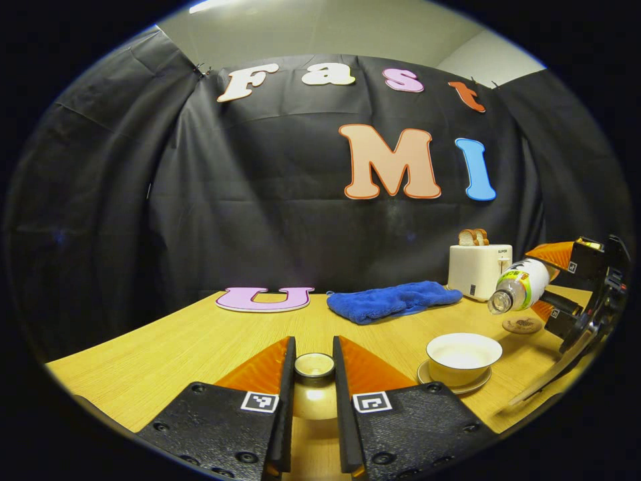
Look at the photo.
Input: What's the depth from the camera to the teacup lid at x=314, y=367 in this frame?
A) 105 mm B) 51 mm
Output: A
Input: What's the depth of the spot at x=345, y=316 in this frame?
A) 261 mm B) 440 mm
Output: B
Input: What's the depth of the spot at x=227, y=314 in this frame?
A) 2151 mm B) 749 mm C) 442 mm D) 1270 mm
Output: C
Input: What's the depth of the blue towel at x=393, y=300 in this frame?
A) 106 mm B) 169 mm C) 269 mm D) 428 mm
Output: D
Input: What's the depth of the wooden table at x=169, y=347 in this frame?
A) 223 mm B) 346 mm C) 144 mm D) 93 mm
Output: A
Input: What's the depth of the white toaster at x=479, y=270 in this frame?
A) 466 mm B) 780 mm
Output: A
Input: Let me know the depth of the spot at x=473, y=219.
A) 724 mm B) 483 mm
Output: A
